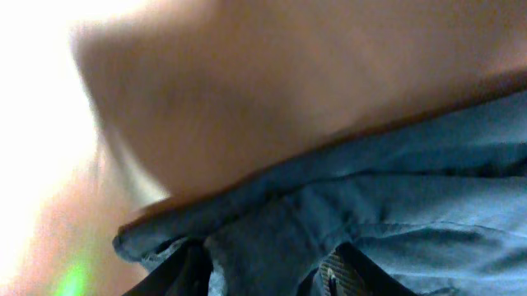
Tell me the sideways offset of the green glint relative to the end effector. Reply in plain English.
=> Should be 7.2cm to the left.
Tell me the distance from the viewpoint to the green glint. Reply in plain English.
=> 9.9cm from the camera.
